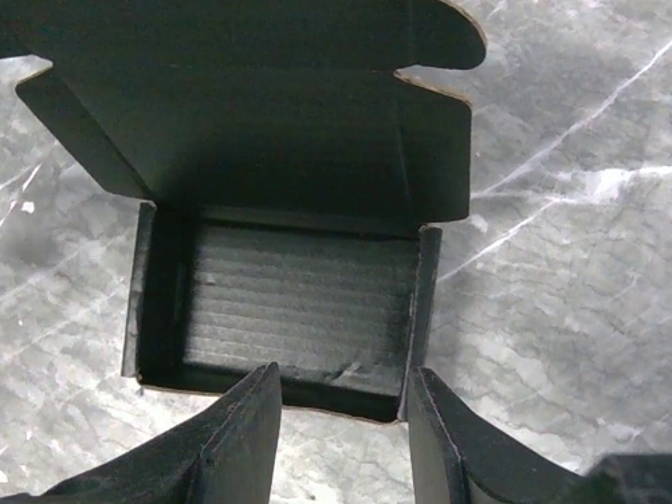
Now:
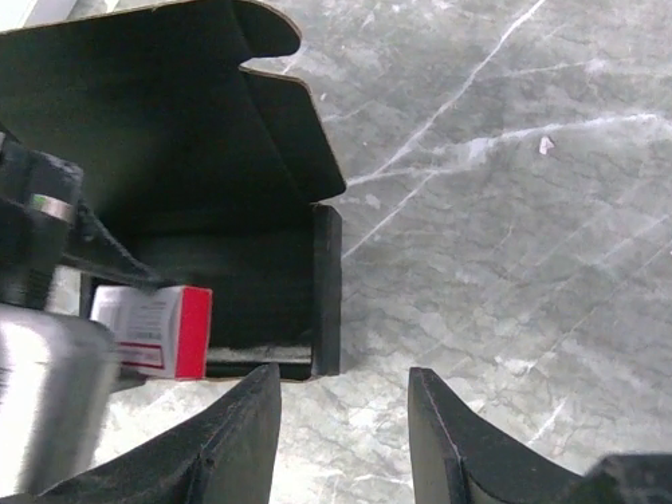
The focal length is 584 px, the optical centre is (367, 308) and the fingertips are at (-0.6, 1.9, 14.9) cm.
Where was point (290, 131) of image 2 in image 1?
[430, 149]
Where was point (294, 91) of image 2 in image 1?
[454, 109]
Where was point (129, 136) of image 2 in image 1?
[225, 124]
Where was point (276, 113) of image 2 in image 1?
[421, 128]
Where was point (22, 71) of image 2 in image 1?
[114, 36]
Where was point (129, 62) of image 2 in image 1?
[255, 46]
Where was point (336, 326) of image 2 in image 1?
[421, 358]
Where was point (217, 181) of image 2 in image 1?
[316, 185]
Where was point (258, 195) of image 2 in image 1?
[359, 205]
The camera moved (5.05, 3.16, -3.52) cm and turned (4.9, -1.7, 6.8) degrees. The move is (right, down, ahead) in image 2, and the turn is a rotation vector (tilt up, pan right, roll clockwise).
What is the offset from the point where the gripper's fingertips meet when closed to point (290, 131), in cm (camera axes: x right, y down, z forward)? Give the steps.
In image 1: (430, 149)
Lens distortion: small
Corrected for the turn = (430, 149) rotated by (-4.9, 1.7, -6.8) degrees = (430, 194)
Shift in x = 430 - 290 = 140 px
Pixels from centre = 430 - 367 = 63 px
Depth = (focal length * move right - pixels from centre * move ahead) / shift = (584 * 5.05 - 63 * (-3.52)) / 140 = (2949.2 - (-221.76)) / 140 = 3170.96 / 140 = 22.6 cm
Right of the camera = (x - centre x) * depth / focal length = (290 - 367) * 22.6 / 584 = -3.0 cm
Down from the camera = (y - centre y) * depth / focal length = (131 - 308) * 22.6 / 584 = -6.8 cm
From the fingertips = (right, down, depth) - fingertips = (-3.0, -6.8, 22.6) - (-0.6, 1.9, 14.9) = (-2.4, -8.7, 7.7) cm
Would closing now pinch that exact spot? no
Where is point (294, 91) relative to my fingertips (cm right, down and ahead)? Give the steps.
In image 1: (454, 109)
Lens distortion: small
Corrected for the turn = (454, 109) rotated by (-4.9, 1.7, -6.8) degrees = (449, 153)
Shift in x = 449 - 294 = 155 px
Pixels from centre = 449 - 367 = 82 px
Depth = (focal length * move right - pixels from centre * move ahead) / shift = (584 * 5.05 - 82 * (-3.52)) / 155 = (2949.2 - (-288.64)) / 155 = 3237.84 / 155 = 20.9 cm
Right of the camera = (x - centre x) * depth / focal length = (294 - 367) * 20.9 / 584 = -2.6 cm
Down from the camera = (y - centre y) * depth / focal length = (91 - 308) * 20.9 / 584 = -7.8 cm
From the fingertips = (right, down, depth) - fingertips = (-2.6, -7.8, 20.9) - (-0.6, 1.9, 14.9) = (-2.0, -9.7, 6.0) cm
Would closing now pinch that exact spot? no
